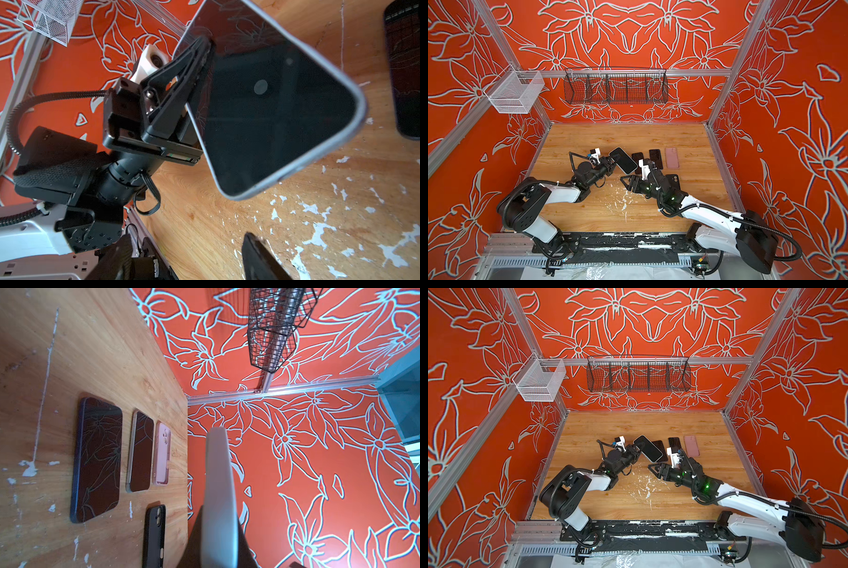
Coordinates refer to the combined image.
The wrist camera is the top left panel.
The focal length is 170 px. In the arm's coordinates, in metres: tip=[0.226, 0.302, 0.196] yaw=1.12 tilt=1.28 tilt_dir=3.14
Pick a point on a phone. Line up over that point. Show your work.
Phone: at (266, 101)
Spot straight below the gripper: (326, 249)
Gap right in the image ~ 0.060 m, ignoring height (the point only appears left of the landing spot because of the viewpoint)
Gap up in the image ~ 0.055 m
Image right, in the arm's axes = (cos(yaw), sin(yaw)) = (cos(1.12), sin(1.12)) = (0.436, 0.900)
Image up, in the arm's axes = (-sin(yaw), cos(yaw)) = (-0.900, 0.436)
Move = gap right * image right + gap up * image up = 0.060 * (0.436, 0.900) + 0.055 * (-0.900, 0.436) = (-0.023, 0.078) m
Goal = tip + move = (0.226, 0.302) + (-0.023, 0.078) = (0.203, 0.380) m
Length of the move = sqrt((-0.023)**2 + 0.078**2) = 0.081 m
Lined up already (within 0.02 m)? 0.081 >= 0.02, so no
